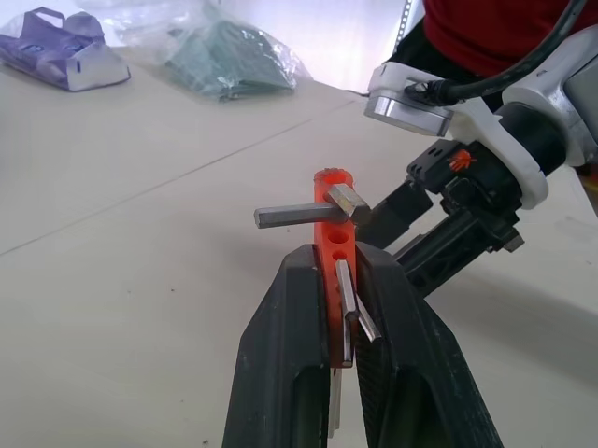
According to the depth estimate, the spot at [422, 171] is 7.8 inches from the camera.
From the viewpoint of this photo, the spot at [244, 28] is 21.6 inches away.
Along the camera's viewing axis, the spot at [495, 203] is 7.0 inches out.
